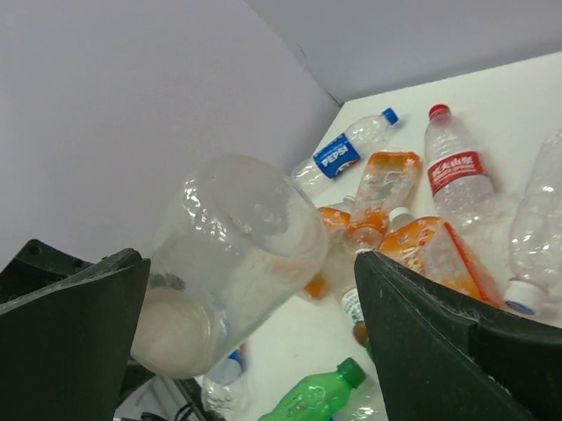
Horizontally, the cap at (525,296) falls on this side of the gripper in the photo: right
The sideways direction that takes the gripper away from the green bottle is left.
